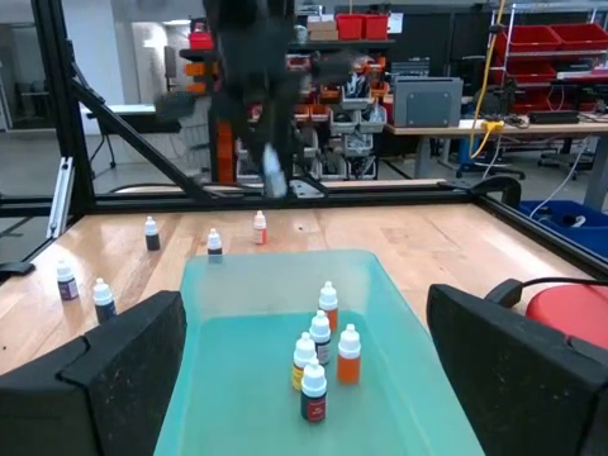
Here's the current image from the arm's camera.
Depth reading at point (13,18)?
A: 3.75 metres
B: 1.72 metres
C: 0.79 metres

A

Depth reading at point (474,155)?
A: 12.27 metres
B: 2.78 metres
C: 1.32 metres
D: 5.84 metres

B

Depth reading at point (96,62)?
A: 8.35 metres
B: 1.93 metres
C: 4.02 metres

C

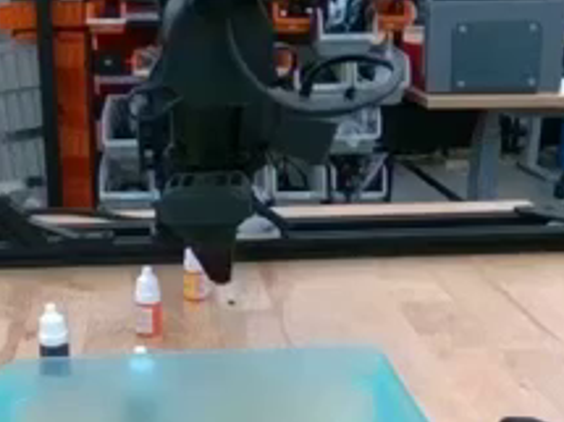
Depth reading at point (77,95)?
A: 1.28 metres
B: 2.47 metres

B

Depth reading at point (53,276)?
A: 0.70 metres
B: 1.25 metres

A

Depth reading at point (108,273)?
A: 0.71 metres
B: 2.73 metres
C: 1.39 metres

A

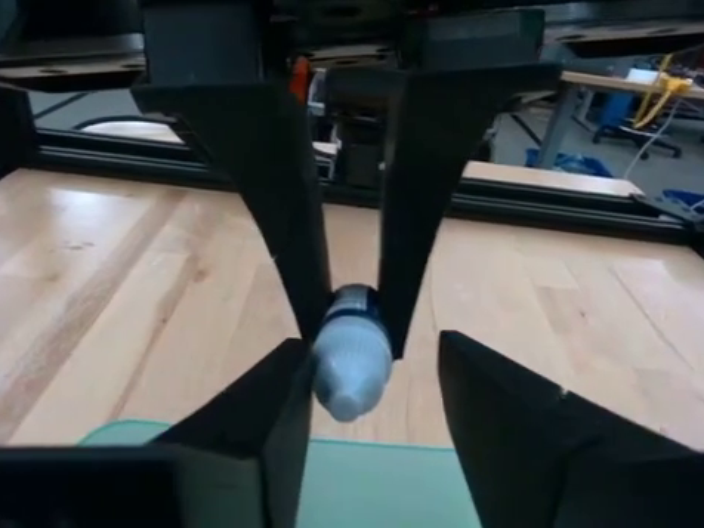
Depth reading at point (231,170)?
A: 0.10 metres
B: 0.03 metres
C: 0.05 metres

A

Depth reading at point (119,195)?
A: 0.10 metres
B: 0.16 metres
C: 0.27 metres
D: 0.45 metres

D

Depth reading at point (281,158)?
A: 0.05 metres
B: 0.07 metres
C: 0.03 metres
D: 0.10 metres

D

